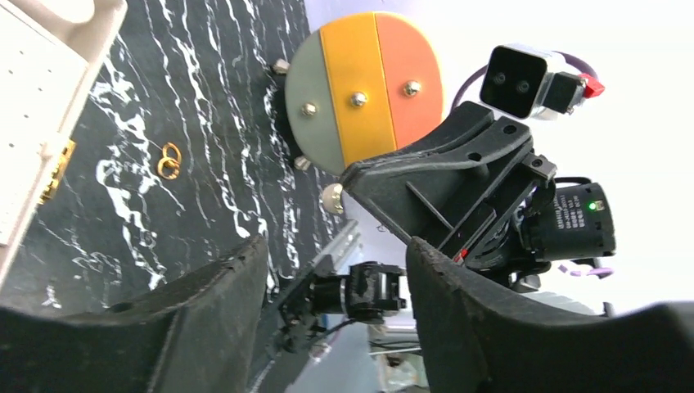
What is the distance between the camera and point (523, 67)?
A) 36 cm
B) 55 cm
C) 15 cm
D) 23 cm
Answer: D) 23 cm
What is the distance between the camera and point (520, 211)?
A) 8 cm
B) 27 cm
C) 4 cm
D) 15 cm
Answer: B) 27 cm
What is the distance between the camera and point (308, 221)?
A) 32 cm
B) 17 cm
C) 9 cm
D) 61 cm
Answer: D) 61 cm
